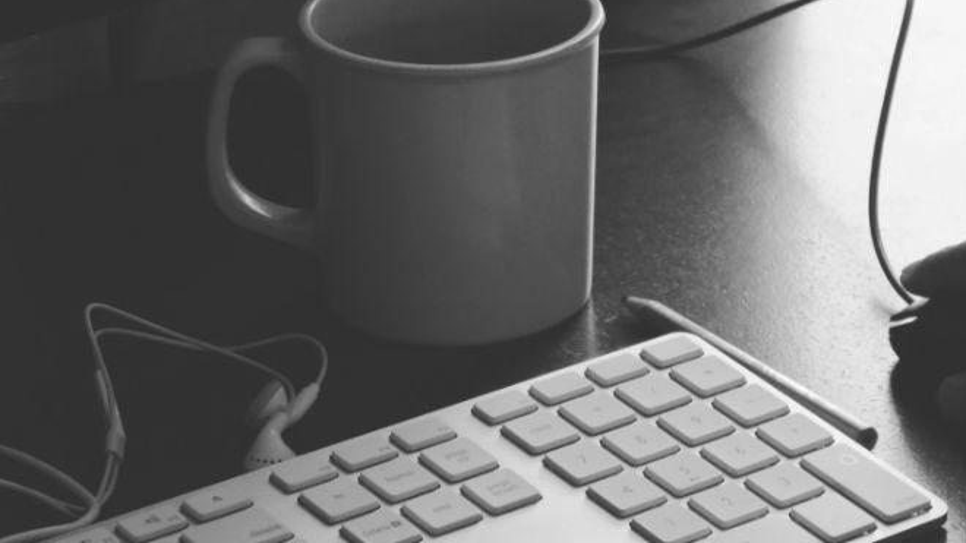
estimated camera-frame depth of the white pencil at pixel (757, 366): 27in
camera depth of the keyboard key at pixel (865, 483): 25in
